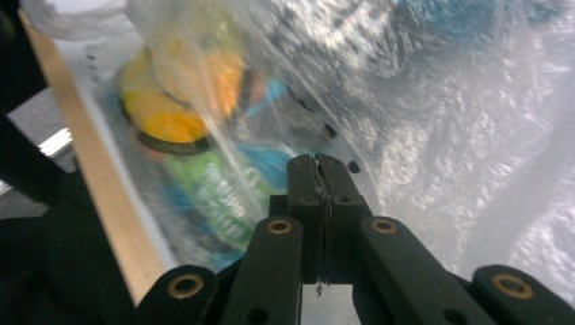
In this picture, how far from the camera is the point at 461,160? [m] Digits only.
0.177
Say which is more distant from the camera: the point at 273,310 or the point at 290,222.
point at 290,222
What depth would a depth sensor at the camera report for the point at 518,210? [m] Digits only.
0.156
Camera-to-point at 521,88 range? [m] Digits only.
0.186
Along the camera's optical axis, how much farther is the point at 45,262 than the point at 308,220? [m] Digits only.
0.199
